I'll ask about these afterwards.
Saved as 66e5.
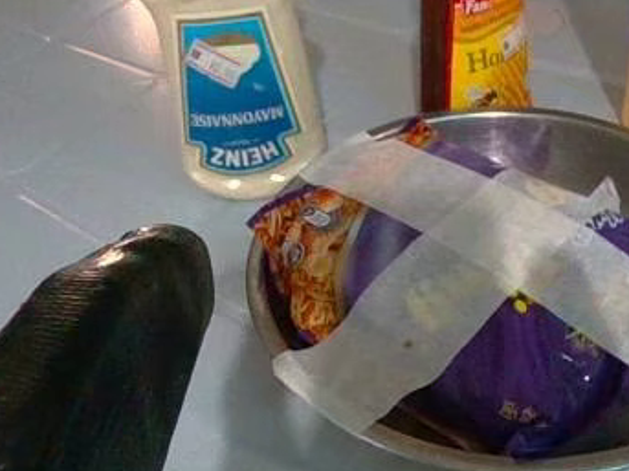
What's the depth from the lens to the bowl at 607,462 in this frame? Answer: 17.2cm
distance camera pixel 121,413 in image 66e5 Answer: 7.6cm
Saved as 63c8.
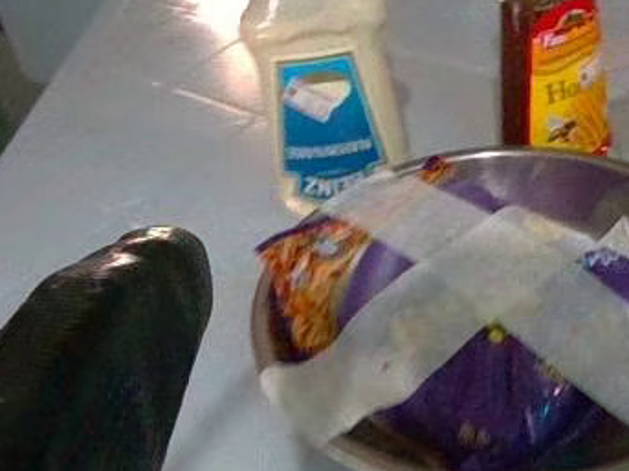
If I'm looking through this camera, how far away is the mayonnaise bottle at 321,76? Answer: 30.7cm
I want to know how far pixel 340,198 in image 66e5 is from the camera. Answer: 25.8cm
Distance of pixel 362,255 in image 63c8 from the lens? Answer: 26.3cm
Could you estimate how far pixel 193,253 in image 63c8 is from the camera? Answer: 10.0cm
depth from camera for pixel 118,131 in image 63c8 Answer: 49.9cm
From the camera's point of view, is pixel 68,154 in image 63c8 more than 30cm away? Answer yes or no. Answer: yes
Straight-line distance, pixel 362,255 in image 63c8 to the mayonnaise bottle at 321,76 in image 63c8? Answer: 8.6cm
